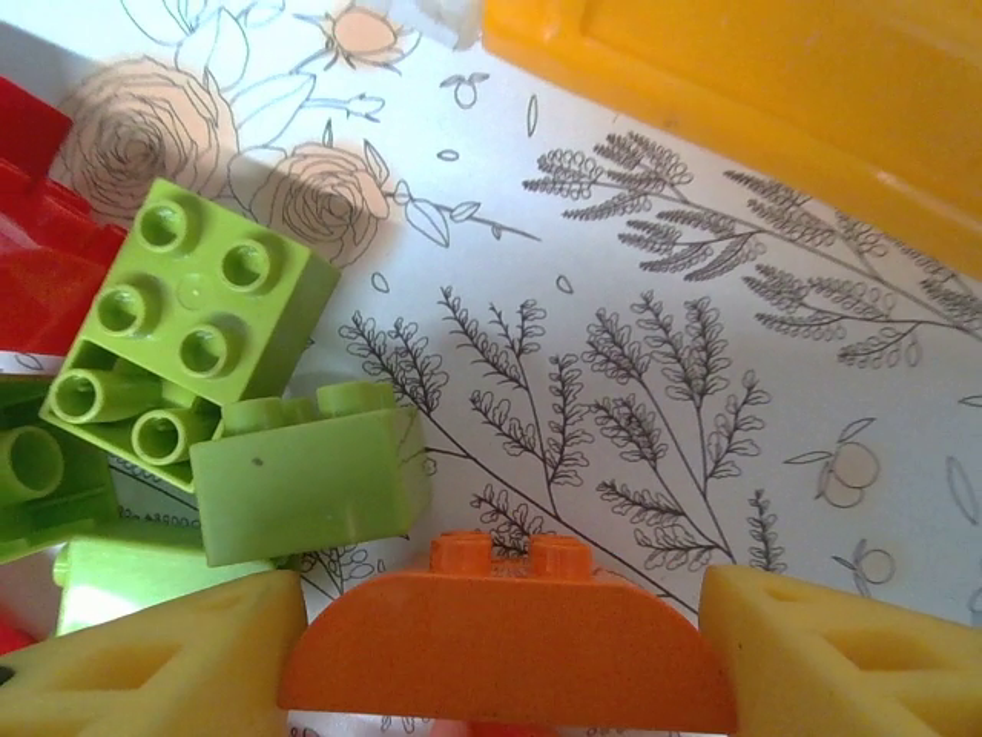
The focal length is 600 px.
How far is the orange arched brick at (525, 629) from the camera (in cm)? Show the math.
Actual size ≈ 5.2 cm
Edge pixels: (314, 621), (701, 636)
Apparent size = √((701 - 314)² + (636 - 621)²) = 387 px
Depth = focal length · actual size / apparent size = 600 · 5.2 / 387 = 8.1 cm
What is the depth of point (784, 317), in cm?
12.1
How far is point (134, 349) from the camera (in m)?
0.10
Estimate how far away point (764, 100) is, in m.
0.09
